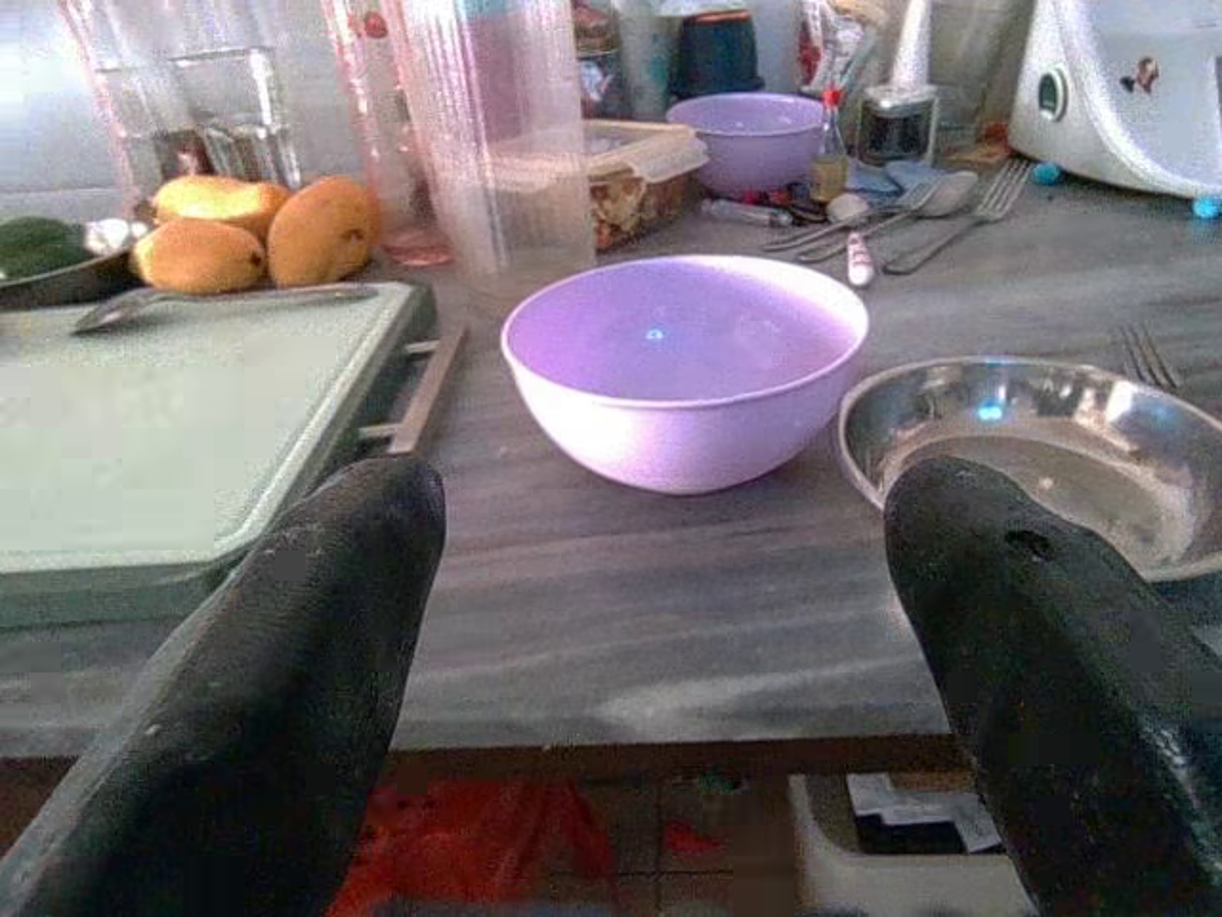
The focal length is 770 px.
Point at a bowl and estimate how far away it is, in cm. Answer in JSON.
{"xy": [680, 373], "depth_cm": 34.2}
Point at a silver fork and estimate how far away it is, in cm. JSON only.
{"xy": [1007, 182], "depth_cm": 61.9}
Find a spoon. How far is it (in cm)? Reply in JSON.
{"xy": [128, 304], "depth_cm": 47.3}
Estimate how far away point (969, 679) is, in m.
0.080
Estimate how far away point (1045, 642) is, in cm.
6.6
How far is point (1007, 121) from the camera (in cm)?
71.6
